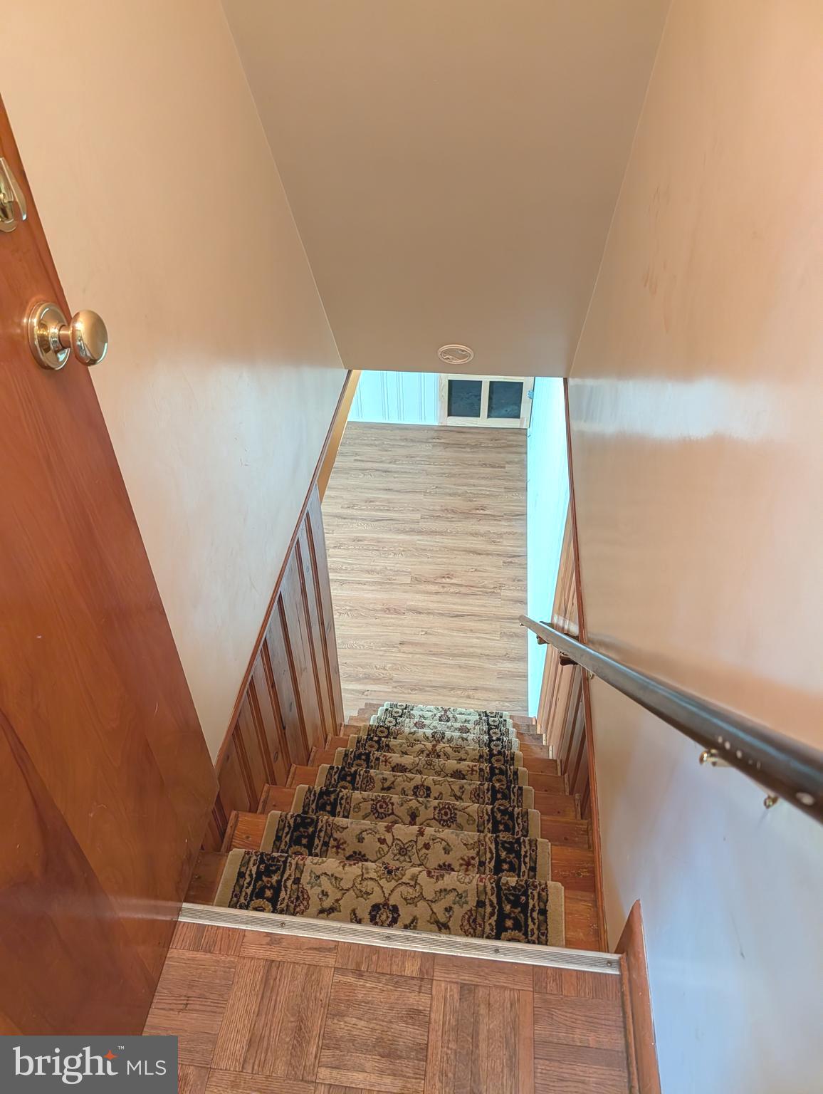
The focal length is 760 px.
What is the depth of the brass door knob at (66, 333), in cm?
77.2
